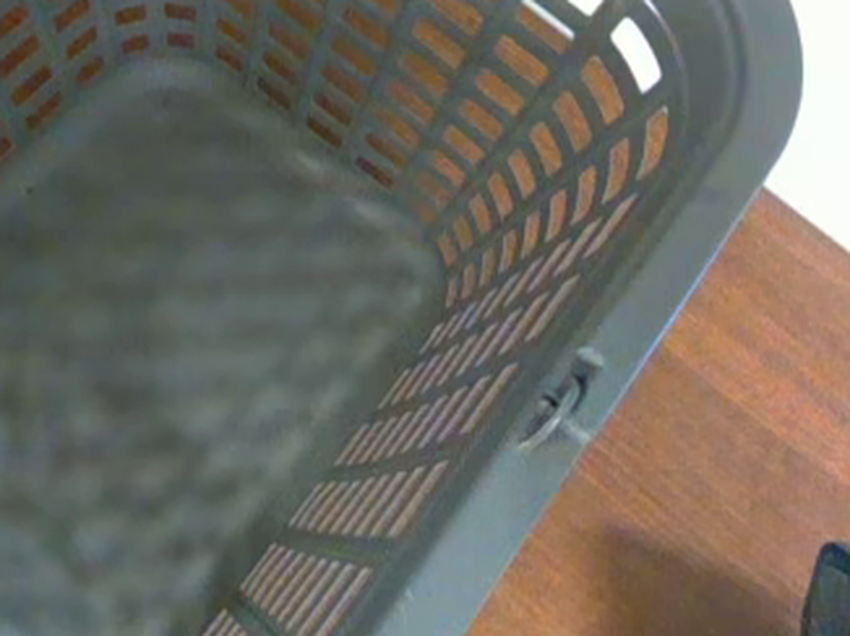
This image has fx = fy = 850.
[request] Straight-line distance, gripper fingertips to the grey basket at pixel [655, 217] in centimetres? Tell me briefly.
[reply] Close to 17.4 centimeters.
